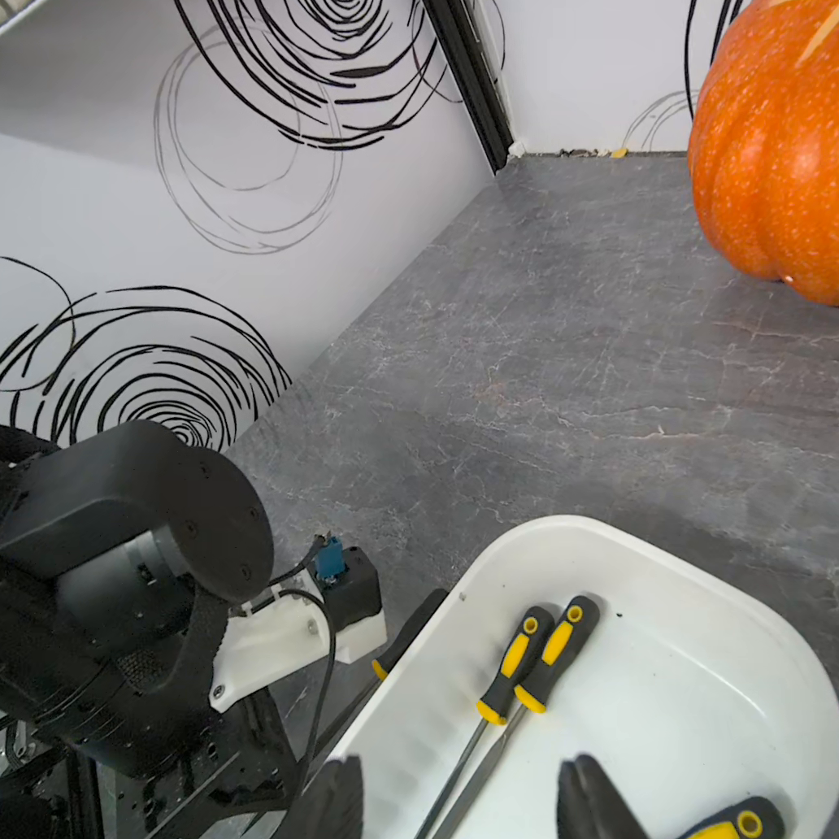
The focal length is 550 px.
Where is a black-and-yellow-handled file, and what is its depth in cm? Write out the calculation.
Pixel: (579, 621)
Edge pixels: (526, 707), (589, 599)
Size in the image = sqrt((589 - 526)^2 + (707 - 599)^2) = 125 px
True size: about 6.1 cm
Distance = focal length * true size / size in the image = 550 * 6.1 / 125 = 26.8 cm
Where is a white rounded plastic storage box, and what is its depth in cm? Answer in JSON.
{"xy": [693, 695], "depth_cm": 25.4}
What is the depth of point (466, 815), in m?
0.271
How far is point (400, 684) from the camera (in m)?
0.264
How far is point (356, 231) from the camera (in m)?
0.674
